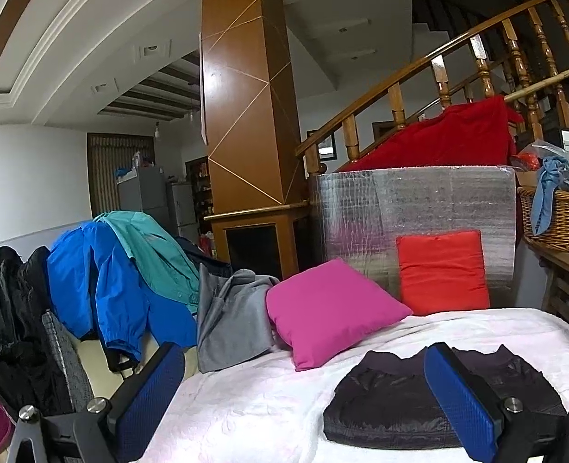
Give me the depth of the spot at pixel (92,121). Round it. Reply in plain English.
The camera is separated from the spot at pixel (92,121) by 3.5 meters.

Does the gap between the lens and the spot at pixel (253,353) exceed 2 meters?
nope

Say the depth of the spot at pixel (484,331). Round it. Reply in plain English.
The camera sees the spot at pixel (484,331) at a depth of 0.7 meters.

